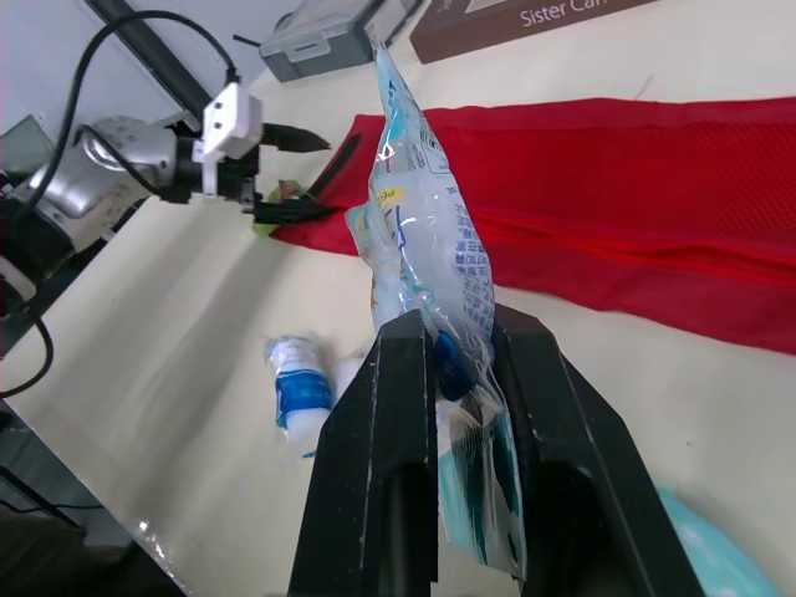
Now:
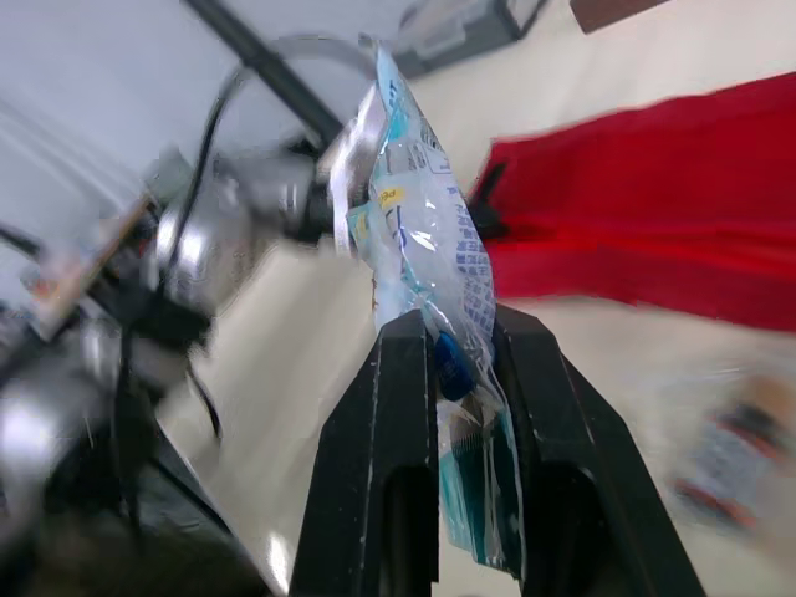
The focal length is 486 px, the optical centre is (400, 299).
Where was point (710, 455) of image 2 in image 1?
hidden
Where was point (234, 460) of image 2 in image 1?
[81, 405]
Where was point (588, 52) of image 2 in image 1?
[417, 84]
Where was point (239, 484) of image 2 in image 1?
[85, 424]
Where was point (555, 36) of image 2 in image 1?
[397, 66]
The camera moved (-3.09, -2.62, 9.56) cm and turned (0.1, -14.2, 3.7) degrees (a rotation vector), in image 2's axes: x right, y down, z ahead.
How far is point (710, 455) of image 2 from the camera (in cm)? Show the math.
In image 1: hidden, so can't triangulate
Depth ≈ 19.0 cm
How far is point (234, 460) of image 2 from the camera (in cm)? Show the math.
In image 1: (81, 405)
Lens distortion: small
Corrected for the turn = (81, 405) rotated by (-0.1, 14.2, -3.7) degrees = (238, 408)
Shift in y = 408 - 460 = -52 px
Pixels from centre = 408 - 299 = 109 px
Depth = (focal length * move down - pixels from centre * move ahead) / shift = (486 * (-2.62) - 109 * 9.56) / (-52) = (-1273.32 - 1042.04) / (-52) = -2315.36 / (-52) = 44.5 cm
